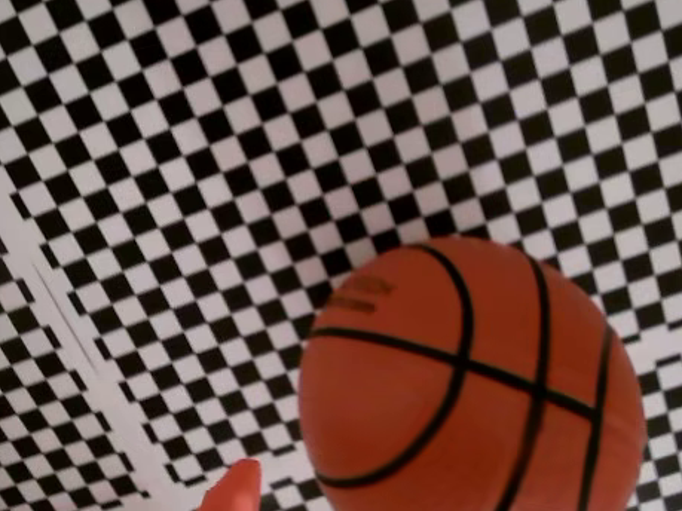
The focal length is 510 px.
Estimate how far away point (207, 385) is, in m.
0.135
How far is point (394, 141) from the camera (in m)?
0.117
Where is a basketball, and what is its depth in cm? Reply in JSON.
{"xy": [468, 394], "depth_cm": 7.6}
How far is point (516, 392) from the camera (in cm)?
7.5
